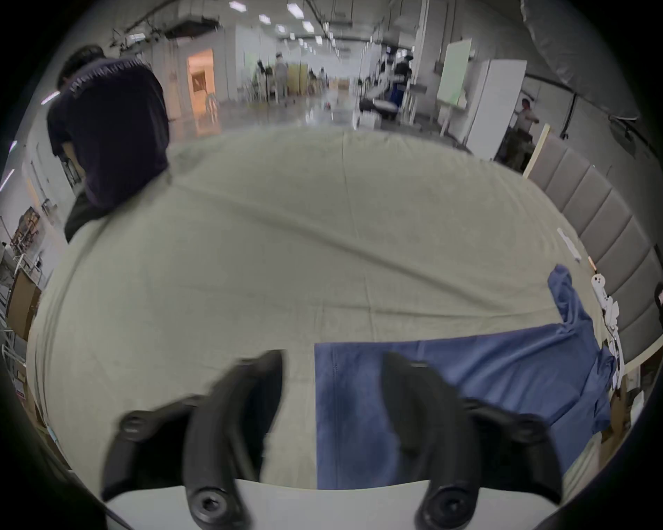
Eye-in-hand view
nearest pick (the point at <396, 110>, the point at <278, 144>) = point at <278, 144>
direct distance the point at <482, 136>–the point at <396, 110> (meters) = 1.58
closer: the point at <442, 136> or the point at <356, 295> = point at <356, 295>
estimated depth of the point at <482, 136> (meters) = 1.95
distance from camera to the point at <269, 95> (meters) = 3.82
